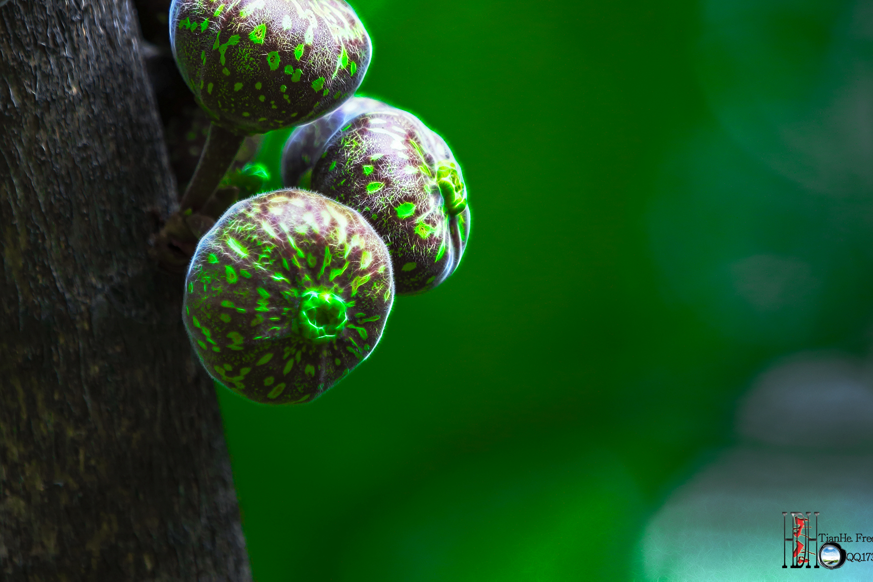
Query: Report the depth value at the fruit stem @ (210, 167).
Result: Roughly 7.7 inches.
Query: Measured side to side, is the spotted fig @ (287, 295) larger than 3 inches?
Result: No.
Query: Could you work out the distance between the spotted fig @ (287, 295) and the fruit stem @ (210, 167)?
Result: Roughly 1.6 inches.
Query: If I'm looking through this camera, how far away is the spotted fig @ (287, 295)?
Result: Roughly 6.5 inches.
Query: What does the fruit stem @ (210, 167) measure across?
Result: Roughly 0.2 inches.
